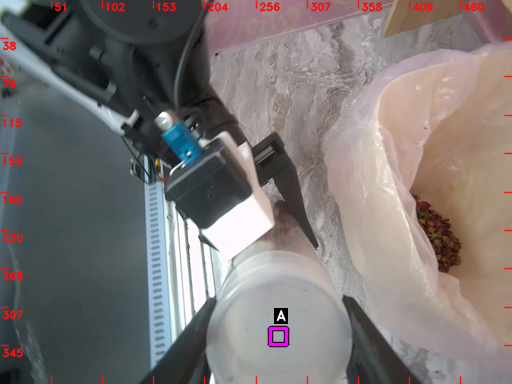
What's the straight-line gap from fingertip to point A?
about 0.8 inches
